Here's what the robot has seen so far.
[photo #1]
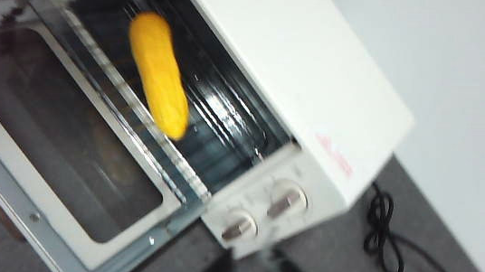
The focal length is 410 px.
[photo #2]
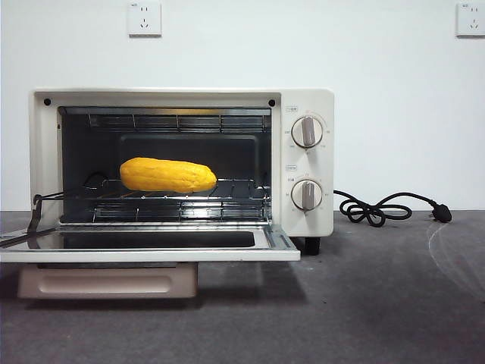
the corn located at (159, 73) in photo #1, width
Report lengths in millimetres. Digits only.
38

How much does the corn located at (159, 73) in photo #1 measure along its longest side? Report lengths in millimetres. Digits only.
129

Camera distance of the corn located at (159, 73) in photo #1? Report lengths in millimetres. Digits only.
393

